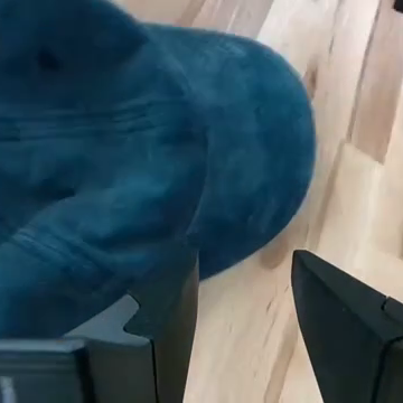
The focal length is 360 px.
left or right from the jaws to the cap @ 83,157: Left
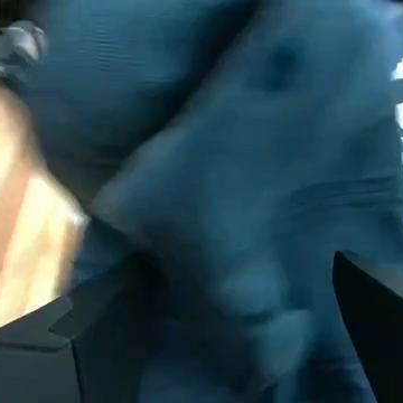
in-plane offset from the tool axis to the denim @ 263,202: Right by 0.2 centimeters, up by 2.2 centimeters
